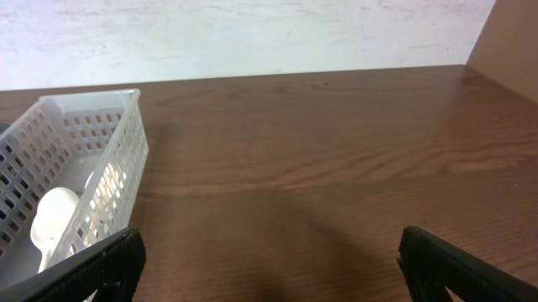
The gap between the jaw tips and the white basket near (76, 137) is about 37.9 centimetres.
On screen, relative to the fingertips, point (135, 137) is higher.
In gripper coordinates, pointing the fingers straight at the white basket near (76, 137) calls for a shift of 26.0 centimetres left and 6.7 centimetres down.
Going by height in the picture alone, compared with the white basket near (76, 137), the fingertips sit lower.
